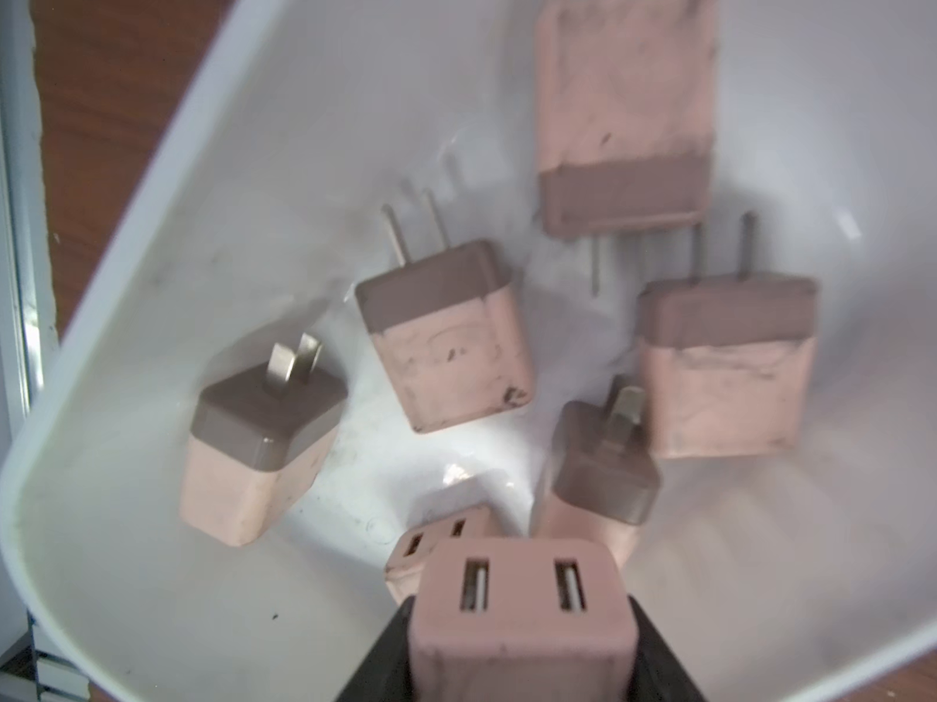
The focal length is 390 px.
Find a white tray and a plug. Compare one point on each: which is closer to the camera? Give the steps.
White tray: at (816, 561), depth ≈ 10.4 cm
Plug: at (523, 627), depth ≈ 6.8 cm
Depths: 6.8 < 10.4
Closer to the camera: plug
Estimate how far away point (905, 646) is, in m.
0.08
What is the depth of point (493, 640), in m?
0.07
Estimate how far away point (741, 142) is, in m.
0.11
